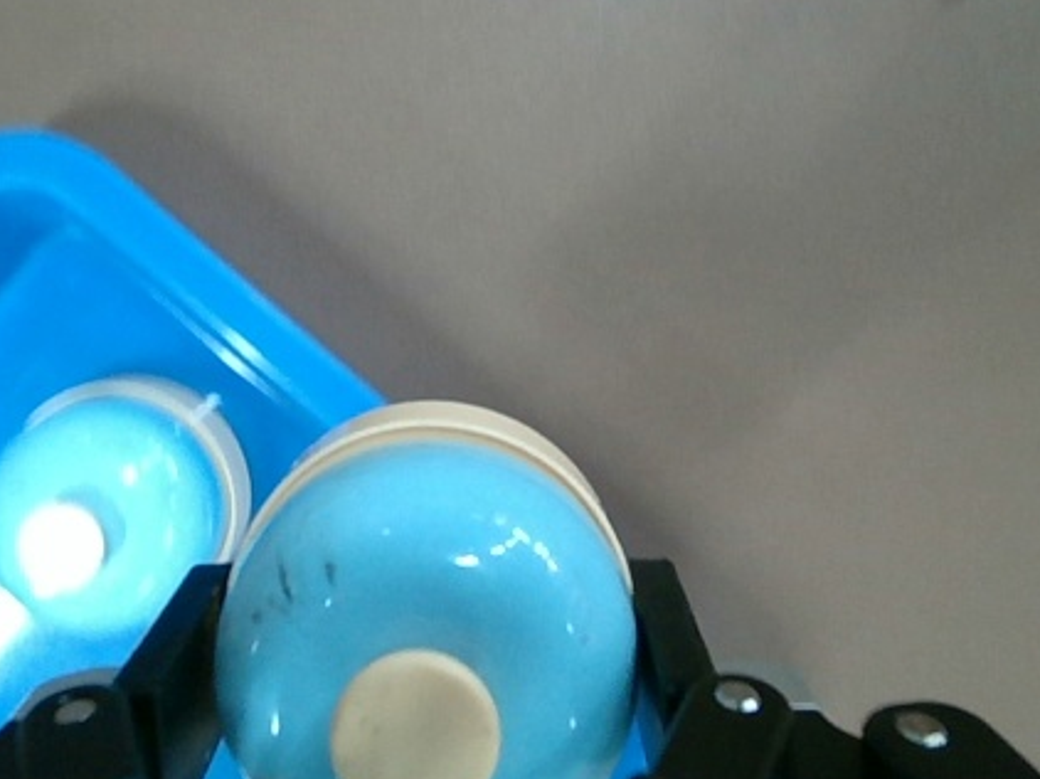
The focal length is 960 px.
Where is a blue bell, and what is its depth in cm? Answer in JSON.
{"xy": [420, 607], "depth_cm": 11.4}
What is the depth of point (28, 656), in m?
0.26
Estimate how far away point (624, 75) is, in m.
0.25
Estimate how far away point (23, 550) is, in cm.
21.4
